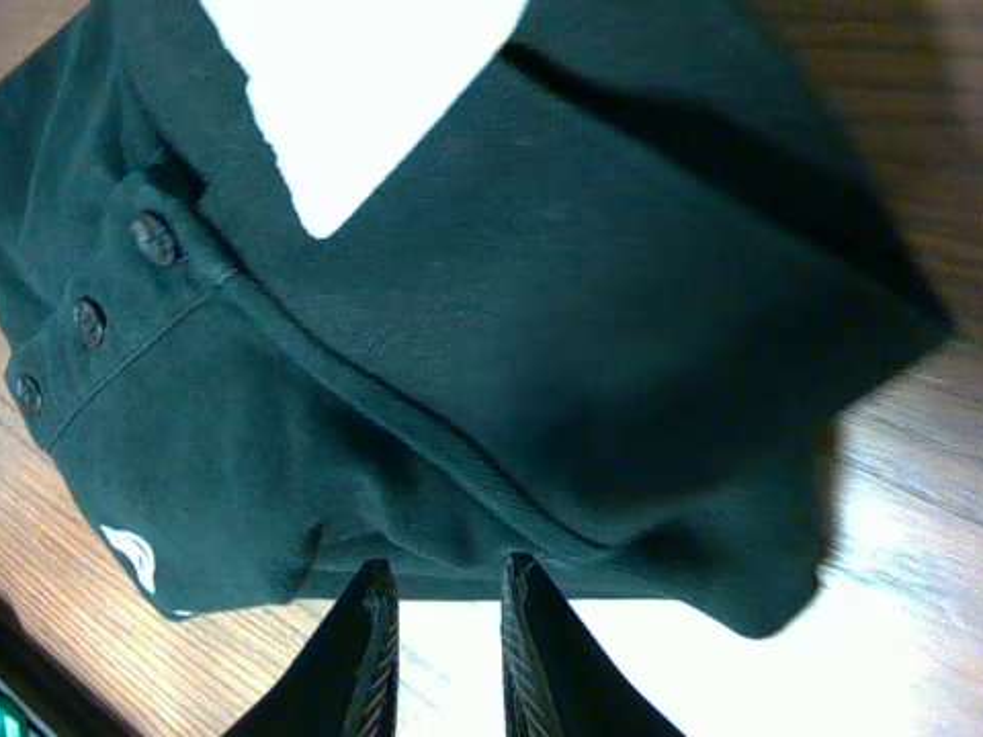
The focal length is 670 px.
Input: Are you pointing at the dark fabric at column 535, row 371 closely enough that the miss is under 40 millimetres? Reply YES or NO.
Output: YES.
